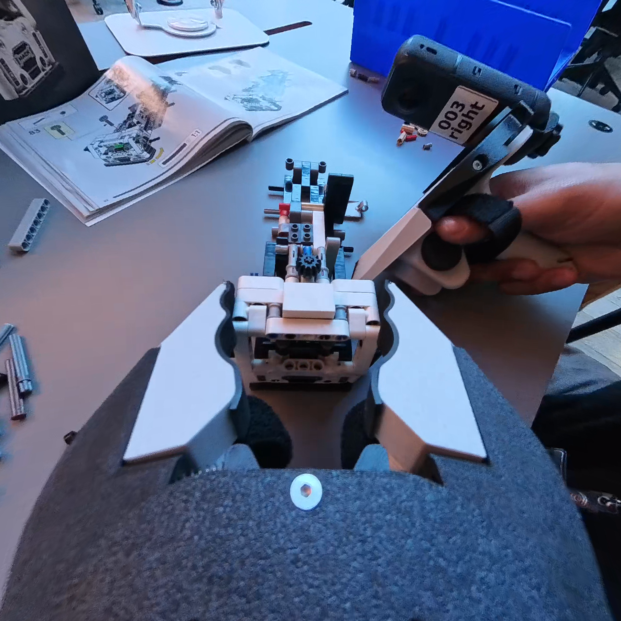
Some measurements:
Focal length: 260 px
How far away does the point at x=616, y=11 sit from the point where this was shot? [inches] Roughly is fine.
80 inches
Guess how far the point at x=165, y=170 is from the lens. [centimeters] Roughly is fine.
25 centimeters
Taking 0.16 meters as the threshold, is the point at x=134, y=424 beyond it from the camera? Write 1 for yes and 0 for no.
0
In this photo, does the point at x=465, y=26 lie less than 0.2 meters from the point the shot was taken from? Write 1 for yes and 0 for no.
0
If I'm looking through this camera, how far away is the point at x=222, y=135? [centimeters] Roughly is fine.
27 centimeters
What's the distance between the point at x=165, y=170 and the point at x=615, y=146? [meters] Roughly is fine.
0.60 meters
